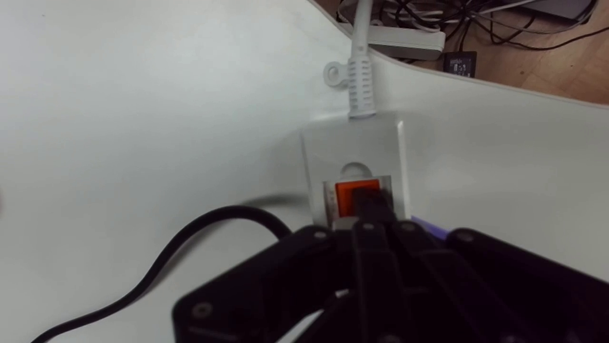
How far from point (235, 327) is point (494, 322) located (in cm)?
5.9

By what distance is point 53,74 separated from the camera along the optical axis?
220mm

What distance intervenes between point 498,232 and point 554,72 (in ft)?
2.798

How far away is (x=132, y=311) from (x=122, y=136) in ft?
0.445

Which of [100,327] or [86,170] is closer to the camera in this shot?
[86,170]

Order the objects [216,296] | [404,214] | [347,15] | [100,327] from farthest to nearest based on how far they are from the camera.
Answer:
[347,15], [100,327], [404,214], [216,296]

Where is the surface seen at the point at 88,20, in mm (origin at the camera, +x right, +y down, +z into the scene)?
(-129, -90, 207)

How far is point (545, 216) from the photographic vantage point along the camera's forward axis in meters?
0.199

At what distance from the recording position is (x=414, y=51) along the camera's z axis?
0.840m

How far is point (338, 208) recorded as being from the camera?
17.5 cm

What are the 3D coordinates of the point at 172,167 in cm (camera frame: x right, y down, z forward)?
(-8.7, -0.4, 22.6)

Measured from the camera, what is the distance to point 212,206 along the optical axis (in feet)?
0.752

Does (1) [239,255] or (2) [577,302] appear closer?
(2) [577,302]

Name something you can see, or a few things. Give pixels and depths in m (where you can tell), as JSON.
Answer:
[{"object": "black cable", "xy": [209, 221]}, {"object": "orange-red switch", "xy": [346, 200], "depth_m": 0.173}]

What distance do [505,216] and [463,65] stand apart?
2.492 ft

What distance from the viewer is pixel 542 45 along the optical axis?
2.743 feet

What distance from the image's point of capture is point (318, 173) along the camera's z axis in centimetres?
17.0

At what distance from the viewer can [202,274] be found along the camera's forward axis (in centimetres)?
24.5
